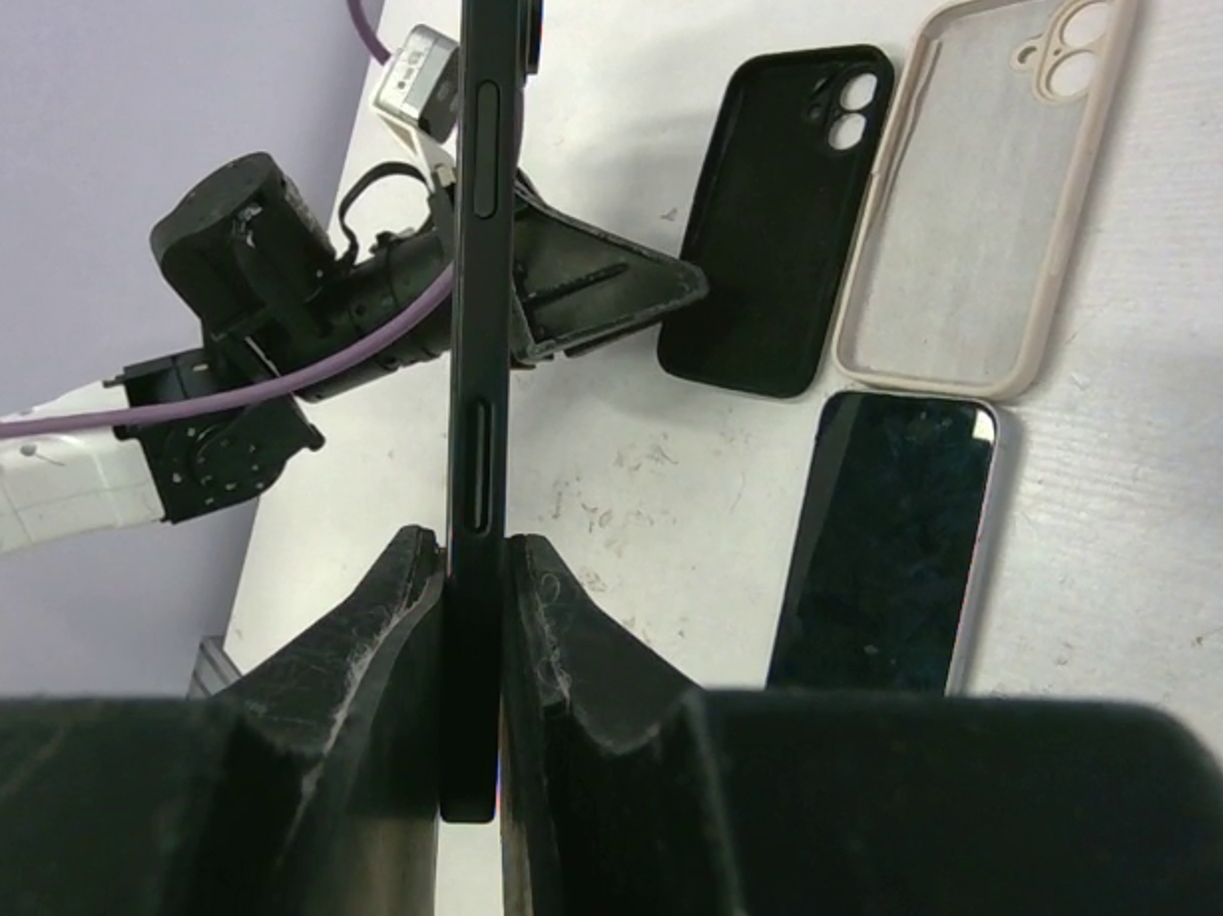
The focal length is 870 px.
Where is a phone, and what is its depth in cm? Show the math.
Location: (885, 566)
Edge pixels: (800, 531), (983, 562)
Size in pixels = sqrt((983 - 800)^2 + (562 - 531)^2) = 186 px
Real size ≈ 6.8 cm
Distance = focal length * real size / size in pixels = 870 * 6.8 / 186 = 31.8 cm
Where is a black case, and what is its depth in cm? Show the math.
Location: (779, 190)
Edge pixels: (729, 386), (819, 51)
Size in pixels = sqrt((819 - 729)^2 + (386 - 51)^2) = 347 px
Real size ≈ 15.5 cm
Distance = focal length * real size / size in pixels = 870 * 15.5 / 347 = 38.9 cm
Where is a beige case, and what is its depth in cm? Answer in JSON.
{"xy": [990, 140], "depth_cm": 31.6}
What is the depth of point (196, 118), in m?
0.774
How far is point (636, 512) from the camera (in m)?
0.429
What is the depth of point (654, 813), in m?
0.042
